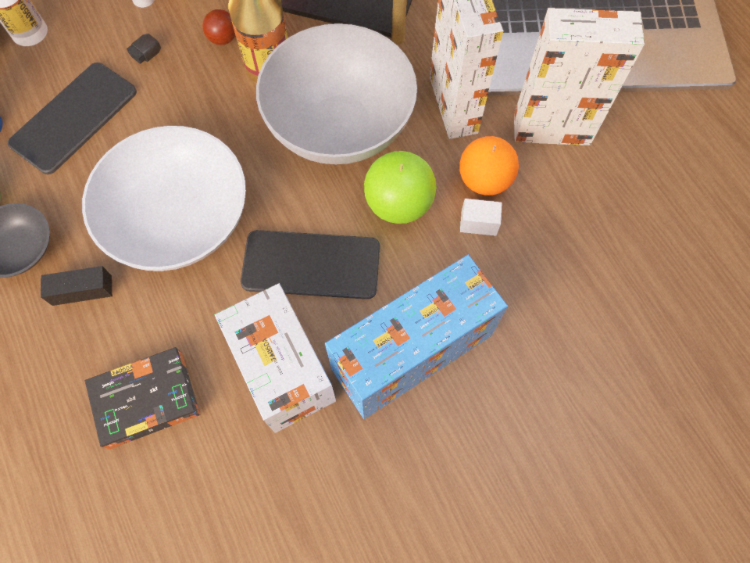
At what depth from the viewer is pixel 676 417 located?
696 mm

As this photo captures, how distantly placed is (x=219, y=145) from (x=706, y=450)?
24.26 inches

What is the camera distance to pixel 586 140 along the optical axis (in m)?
0.81

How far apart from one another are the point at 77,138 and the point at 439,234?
450mm

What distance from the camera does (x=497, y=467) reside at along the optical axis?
67.7 centimetres

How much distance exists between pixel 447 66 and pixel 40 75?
517 mm

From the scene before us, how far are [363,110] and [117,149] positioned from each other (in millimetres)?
293

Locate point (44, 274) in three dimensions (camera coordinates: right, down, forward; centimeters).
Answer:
(-35.6, -0.7, 72.5)

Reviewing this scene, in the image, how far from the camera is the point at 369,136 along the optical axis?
0.81 m

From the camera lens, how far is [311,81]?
83.2 centimetres

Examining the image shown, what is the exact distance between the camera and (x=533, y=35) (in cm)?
86.2

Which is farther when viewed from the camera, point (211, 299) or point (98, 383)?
point (211, 299)

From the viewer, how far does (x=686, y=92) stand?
84.4 cm

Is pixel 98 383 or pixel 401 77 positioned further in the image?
pixel 401 77

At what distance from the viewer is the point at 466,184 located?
770 mm

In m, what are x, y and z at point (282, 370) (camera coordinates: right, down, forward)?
(-0.087, 0.084, 0.635)

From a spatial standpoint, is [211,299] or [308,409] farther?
[211,299]

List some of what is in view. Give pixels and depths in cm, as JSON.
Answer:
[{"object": "block", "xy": [76, 285], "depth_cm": 72.0}]
